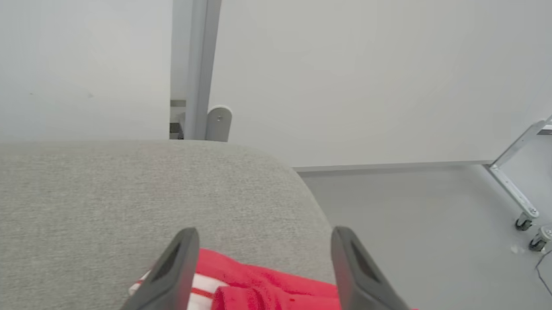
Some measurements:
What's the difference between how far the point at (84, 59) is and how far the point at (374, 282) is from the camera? approximately 31.2 centimetres
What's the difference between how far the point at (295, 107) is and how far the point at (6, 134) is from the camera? approximately 28.7 centimetres
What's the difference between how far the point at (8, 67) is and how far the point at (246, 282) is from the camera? approximately 13.7 centimetres
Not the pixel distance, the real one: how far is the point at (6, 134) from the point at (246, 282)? approximately 40.4 centimetres
